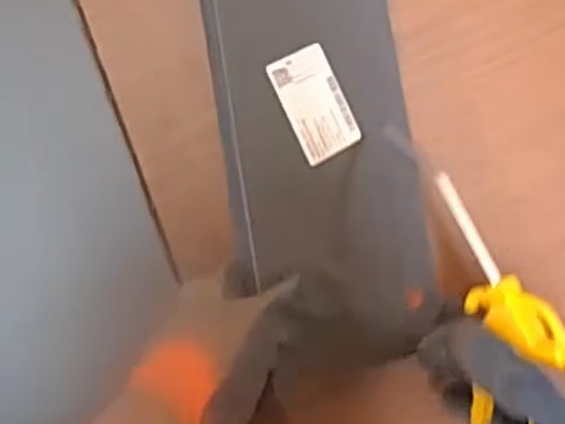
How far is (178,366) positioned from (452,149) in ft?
0.825

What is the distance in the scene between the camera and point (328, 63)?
1.460ft

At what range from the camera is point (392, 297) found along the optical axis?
1.470ft

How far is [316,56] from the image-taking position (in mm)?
440

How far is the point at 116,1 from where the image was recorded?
0.480 meters

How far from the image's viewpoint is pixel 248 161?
415 mm

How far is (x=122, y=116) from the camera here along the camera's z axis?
0.479 meters

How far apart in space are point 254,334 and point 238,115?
115mm

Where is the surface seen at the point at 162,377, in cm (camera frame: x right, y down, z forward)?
(-5.3, 7.1, 35.7)

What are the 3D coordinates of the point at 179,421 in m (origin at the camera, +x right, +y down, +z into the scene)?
(-0.044, 0.088, 0.349)

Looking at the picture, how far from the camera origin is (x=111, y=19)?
1.570ft

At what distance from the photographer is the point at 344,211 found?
441mm

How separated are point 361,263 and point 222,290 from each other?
0.082 m

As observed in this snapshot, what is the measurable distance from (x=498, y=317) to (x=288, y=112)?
0.497ft

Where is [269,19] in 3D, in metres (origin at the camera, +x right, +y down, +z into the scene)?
(-0.008, -0.107, 0.426)

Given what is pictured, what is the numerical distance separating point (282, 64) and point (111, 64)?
117 mm

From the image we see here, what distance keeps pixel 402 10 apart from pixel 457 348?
0.234 m

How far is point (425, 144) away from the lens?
1.709 feet
